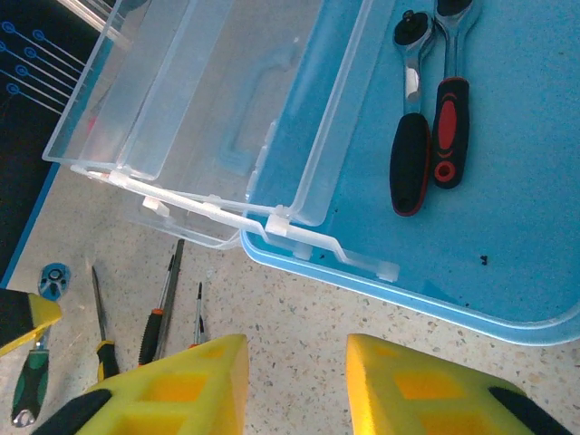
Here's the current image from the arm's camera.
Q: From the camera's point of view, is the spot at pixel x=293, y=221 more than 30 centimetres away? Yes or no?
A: no
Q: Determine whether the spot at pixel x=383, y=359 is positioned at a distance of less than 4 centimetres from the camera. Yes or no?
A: no
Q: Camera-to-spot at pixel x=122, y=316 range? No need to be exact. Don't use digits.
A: thirty-five centimetres
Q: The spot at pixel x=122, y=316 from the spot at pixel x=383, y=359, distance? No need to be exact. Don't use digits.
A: thirty-four centimetres
